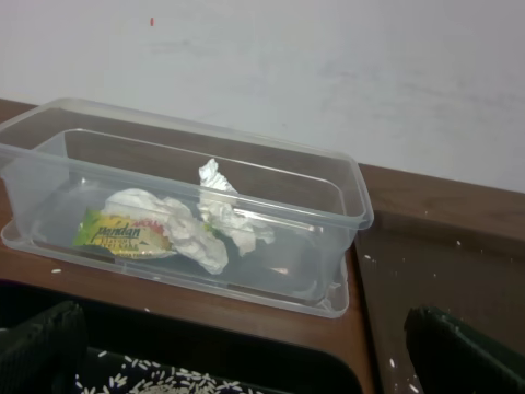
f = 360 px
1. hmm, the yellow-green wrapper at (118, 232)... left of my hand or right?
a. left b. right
a
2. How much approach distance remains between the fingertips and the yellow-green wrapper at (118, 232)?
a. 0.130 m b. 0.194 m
b
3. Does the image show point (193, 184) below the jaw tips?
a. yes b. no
b
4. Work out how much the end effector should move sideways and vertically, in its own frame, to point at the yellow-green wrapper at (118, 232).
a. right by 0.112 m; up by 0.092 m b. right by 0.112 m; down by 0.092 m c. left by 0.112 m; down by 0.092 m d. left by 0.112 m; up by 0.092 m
c
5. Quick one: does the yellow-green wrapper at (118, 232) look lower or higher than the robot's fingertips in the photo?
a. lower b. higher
b
